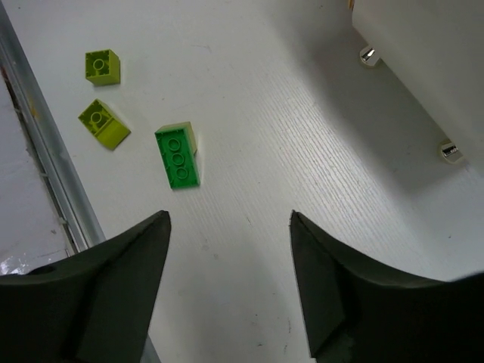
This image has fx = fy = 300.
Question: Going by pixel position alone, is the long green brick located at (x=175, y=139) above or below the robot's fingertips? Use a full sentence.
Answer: In the photo, the long green brick located at (x=175, y=139) is above the robot's fingertips.

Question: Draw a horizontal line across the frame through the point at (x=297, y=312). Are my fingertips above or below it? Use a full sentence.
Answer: The fingertips appear above the point at (x=297, y=312) in the frame.

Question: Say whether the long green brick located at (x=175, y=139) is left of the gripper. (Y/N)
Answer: Y.

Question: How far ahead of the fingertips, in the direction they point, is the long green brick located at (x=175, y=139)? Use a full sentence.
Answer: Along the tool axis, the long green brick located at (x=175, y=139) sits beyond the tool tip by 14.3 centimetres.

